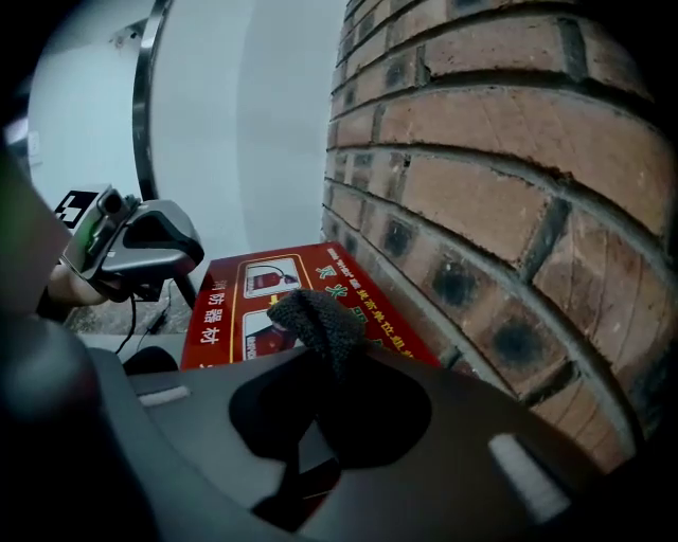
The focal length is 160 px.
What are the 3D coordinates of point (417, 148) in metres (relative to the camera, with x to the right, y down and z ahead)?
(0.069, -0.101, 0.110)

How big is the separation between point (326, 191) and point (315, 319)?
0.997 ft

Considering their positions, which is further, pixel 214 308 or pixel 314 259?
pixel 314 259

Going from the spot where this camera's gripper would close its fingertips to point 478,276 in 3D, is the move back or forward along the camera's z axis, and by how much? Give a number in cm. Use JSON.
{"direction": "back", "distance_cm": 1.9}

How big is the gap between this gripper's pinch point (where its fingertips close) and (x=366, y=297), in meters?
0.068

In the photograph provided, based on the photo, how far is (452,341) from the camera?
109 mm

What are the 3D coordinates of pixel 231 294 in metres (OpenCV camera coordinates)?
(-0.112, 0.029, 0.151)

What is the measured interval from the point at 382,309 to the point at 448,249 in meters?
0.078

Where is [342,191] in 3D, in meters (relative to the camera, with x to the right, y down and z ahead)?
(0.009, -0.130, 0.258)

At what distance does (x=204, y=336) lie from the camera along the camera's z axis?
0.359 feet

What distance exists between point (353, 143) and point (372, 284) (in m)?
0.202

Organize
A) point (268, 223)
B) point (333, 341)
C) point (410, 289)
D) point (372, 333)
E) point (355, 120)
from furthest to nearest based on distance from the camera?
point (268, 223)
point (355, 120)
point (410, 289)
point (372, 333)
point (333, 341)

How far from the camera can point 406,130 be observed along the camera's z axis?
114 millimetres

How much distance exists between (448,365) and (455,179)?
0.151 meters

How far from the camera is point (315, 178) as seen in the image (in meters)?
0.323

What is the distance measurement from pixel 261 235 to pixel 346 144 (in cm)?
27.7

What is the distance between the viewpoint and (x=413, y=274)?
0.475 ft

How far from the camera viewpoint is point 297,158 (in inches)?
11.41

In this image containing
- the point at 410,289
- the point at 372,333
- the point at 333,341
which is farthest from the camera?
the point at 410,289

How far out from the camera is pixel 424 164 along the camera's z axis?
10.9cm

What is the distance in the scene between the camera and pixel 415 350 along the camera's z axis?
0.368 ft

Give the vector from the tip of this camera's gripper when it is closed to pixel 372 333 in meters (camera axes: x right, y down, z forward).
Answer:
(0.036, 0.003, 0.020)

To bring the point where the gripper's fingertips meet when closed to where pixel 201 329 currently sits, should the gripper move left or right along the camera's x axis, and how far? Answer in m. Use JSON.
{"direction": "left", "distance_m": 0.114}

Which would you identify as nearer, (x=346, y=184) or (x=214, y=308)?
(x=214, y=308)

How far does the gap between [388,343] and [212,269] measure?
0.727 ft

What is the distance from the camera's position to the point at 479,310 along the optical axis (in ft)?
0.287
